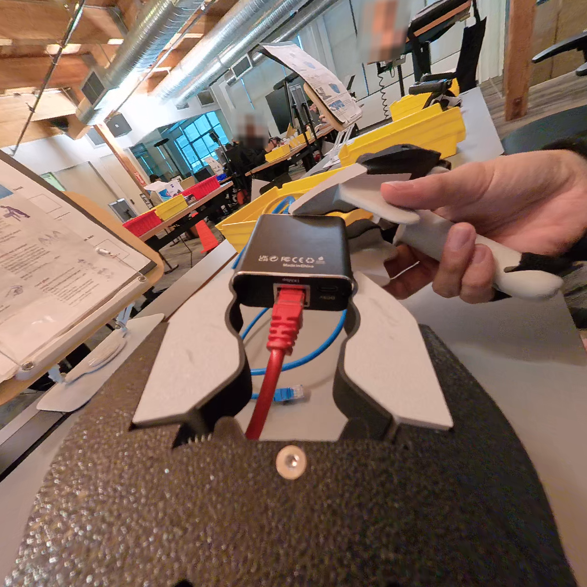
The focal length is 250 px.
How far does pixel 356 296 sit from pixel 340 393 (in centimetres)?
4.3

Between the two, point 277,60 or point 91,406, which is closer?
point 91,406

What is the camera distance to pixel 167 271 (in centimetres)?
375.3

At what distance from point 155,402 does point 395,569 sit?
5.9 cm

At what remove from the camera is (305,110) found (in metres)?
2.341

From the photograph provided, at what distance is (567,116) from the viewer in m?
0.971

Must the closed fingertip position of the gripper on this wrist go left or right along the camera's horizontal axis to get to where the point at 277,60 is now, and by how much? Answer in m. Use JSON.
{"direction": "left", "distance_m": 0.064}

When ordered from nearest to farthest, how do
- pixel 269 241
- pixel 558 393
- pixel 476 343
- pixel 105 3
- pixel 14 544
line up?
1. pixel 269 241
2. pixel 558 393
3. pixel 476 343
4. pixel 14 544
5. pixel 105 3

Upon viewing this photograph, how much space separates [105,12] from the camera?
3734 millimetres

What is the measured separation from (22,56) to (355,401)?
6.778 m

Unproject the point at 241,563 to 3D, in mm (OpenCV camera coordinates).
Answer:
(-8, 41, 38)

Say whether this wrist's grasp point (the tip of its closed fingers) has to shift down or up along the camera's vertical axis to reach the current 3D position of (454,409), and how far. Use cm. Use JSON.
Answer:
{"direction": "down", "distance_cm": 4.0}

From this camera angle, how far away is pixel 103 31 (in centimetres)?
374.3

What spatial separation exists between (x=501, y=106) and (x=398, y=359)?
5.074 m

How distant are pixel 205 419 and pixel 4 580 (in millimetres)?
357

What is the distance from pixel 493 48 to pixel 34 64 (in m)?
7.547

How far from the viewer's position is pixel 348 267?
10.9 cm

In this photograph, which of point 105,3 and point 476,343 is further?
point 105,3

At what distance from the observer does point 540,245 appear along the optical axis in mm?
147

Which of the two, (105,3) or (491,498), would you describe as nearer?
(491,498)

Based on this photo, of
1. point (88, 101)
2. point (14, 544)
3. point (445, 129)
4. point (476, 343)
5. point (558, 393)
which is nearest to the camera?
point (558, 393)

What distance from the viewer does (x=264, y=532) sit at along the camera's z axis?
0.041 metres

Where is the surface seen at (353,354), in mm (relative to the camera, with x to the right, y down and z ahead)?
(19, 19, 77)

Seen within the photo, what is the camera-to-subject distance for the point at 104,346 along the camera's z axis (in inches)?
20.99

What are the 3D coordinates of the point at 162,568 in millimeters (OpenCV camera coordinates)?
(-20, 41, 37)

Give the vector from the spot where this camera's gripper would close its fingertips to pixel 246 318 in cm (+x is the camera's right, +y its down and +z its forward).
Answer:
(-7.5, 5.1, 25.6)

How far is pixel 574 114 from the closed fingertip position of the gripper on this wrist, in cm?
153.7
